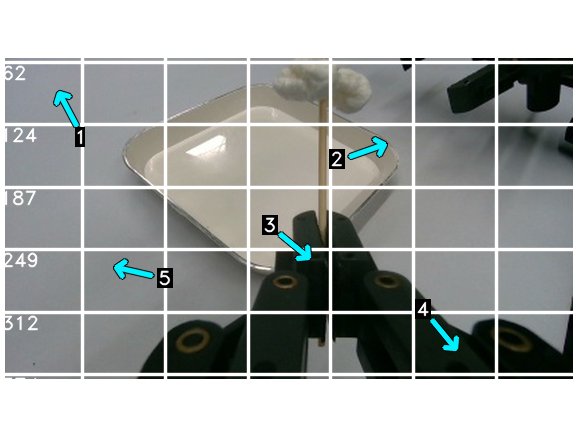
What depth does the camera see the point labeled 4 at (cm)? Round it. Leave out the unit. 5
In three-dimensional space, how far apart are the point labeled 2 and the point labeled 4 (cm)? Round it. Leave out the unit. 19
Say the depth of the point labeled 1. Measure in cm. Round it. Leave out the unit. 25
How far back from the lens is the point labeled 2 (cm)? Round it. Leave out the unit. 22
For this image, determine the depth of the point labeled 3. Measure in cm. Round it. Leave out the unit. 8
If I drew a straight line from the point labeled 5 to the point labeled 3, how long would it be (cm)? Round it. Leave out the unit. 12
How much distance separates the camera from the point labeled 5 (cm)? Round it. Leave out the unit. 15
